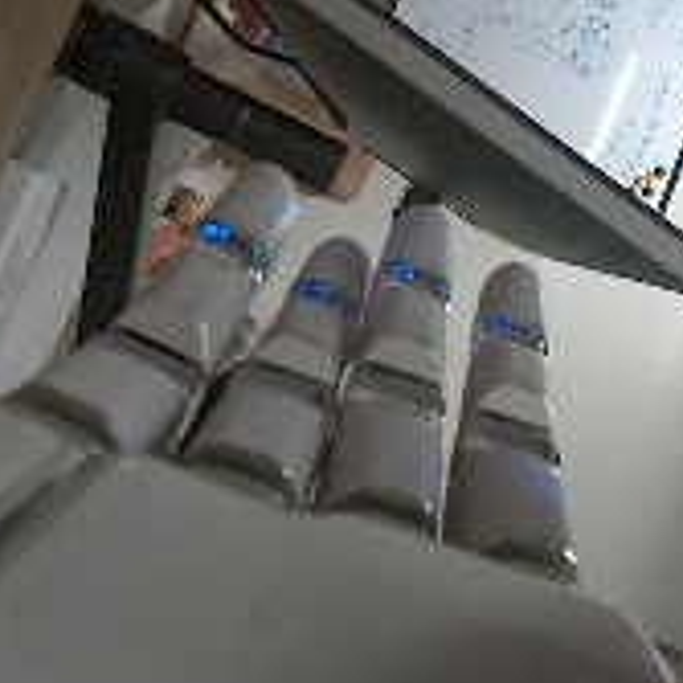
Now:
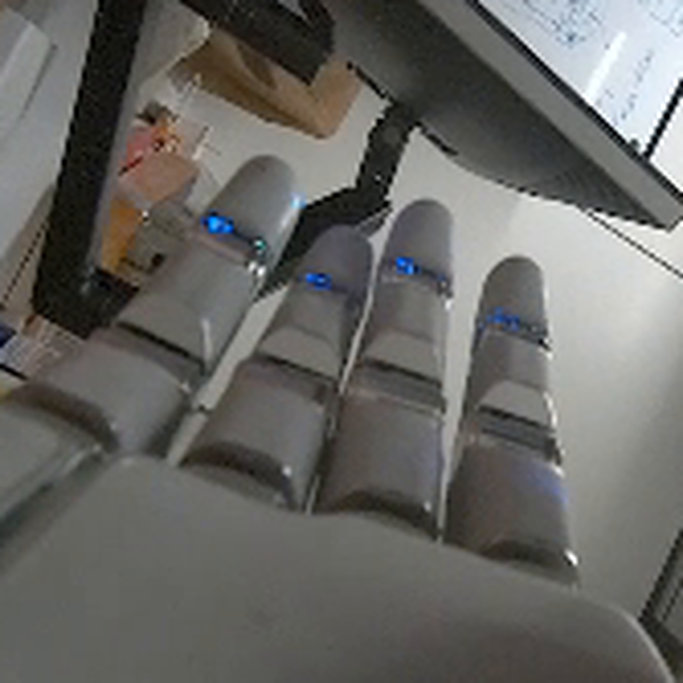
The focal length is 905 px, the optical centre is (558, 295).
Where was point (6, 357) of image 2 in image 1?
hidden
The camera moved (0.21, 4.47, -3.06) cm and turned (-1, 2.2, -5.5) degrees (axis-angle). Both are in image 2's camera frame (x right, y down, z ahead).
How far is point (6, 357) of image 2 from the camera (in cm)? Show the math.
Match in image 1: hidden, so can't triangulate
Depth ≈ 76.9 cm
